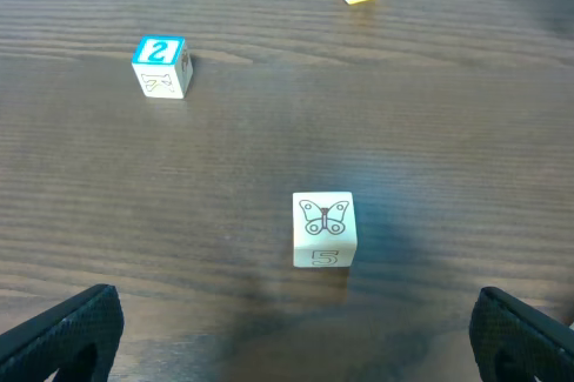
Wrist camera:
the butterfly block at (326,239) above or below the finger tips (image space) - above
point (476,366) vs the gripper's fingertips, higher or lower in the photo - lower
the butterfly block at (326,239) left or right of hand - right
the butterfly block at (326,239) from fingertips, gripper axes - right: 0.6 inches; down: 1.4 inches; forward: 3.0 inches
